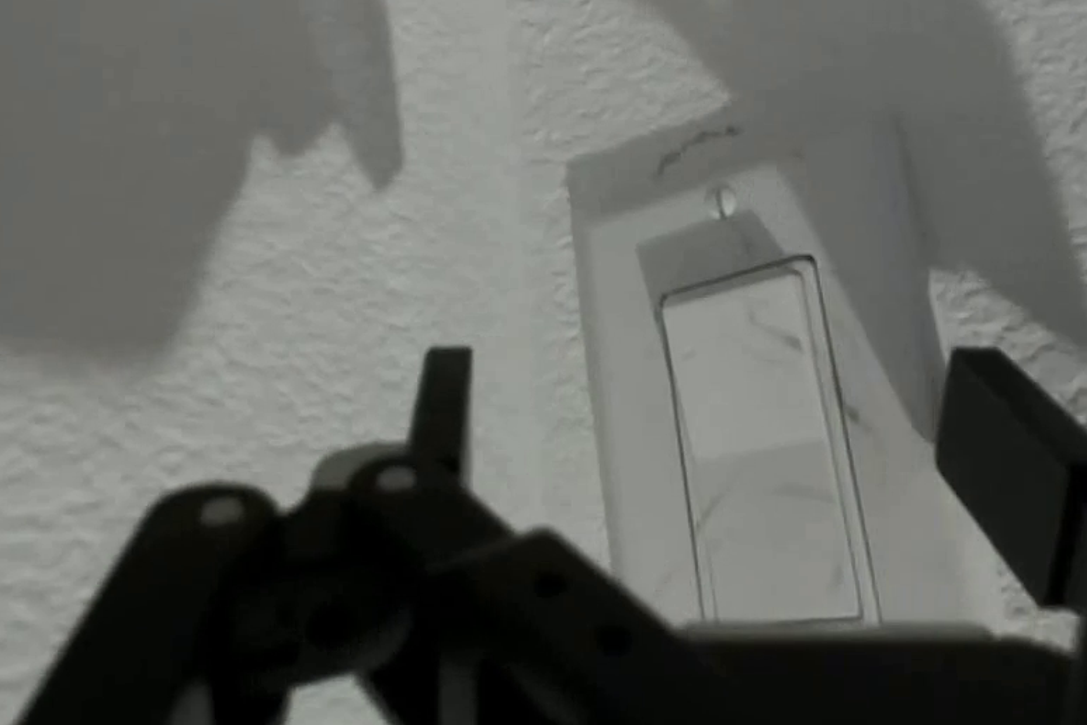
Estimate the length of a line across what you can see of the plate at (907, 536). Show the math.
Physical size ≈ 7.1 cm
Edges: (595, 421), (941, 349)
Size in pixels = √((941 - 595)² + (421 - 349)²) = 353 px
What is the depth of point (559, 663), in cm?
8.3
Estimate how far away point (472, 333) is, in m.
0.221
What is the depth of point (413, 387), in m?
0.204
